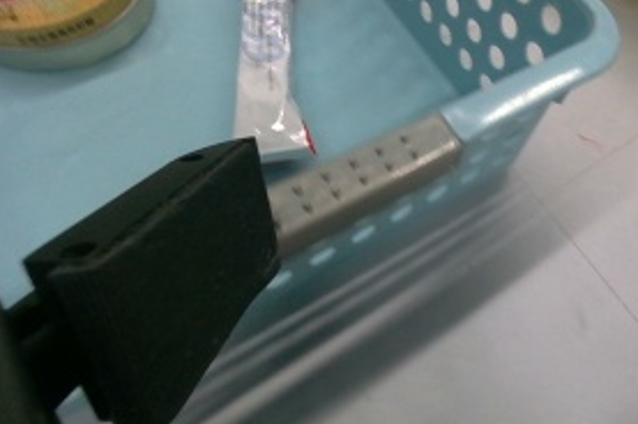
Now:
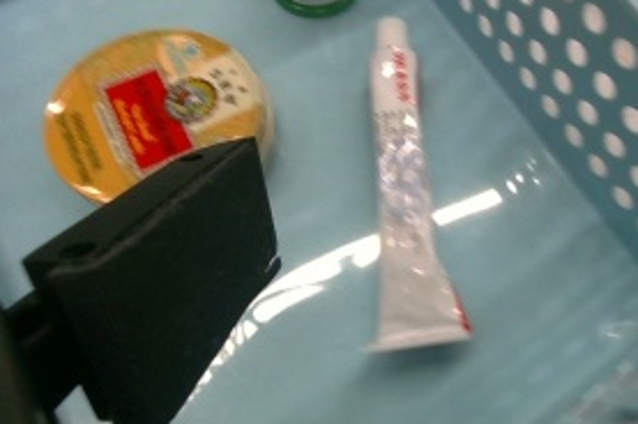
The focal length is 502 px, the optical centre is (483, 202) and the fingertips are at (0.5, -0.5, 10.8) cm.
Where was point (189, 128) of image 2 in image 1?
out of view
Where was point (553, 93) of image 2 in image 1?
out of view
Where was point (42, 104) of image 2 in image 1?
out of view
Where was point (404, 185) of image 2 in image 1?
[265, 37]
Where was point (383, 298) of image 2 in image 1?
[236, 127]
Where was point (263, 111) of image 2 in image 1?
out of view
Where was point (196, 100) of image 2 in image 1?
out of view
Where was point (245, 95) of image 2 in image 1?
out of view
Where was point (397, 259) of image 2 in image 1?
[252, 94]
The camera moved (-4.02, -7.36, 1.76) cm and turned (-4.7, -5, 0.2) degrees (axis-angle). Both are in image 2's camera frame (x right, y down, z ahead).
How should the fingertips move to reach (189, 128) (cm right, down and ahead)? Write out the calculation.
Match in image 1: out of view, so can't triangulate
Depth ≈ 17.0 cm
Right of the camera = (x - centre x) * depth / focal length = (189 - 483) * 17.0 / 502 = -10.0 cm
Down from the camera = (y - centre y) * depth / focal length = (128 - 202) * 17.0 / 502 = -2.5 cm
Offset = (right, down, depth) - fingertips = (-10.0, -2.5, 17.0) - (0.5, -0.5, 10.8) = (-10.5, -2.0, 6.2) cm
Between the fingers? no
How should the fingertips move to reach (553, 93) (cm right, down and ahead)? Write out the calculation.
Match in image 1: out of view, so can't triangulate
Depth ≈ 18.6 cm
Right of the camera = (x - centre x) * depth / focal length = (553 - 483) * 18.6 / 502 = 2.6 cm
Down from the camera = (y - centre y) * depth / focal length = (93 - 202) * 18.6 / 502 = -4.0 cm
Offset = (right, down, depth) - fingertips = (2.6, -4.0, 18.6) - (0.5, -0.5, 10.8) = (2.1, -3.5, 7.8) cm
Between the fingers? no
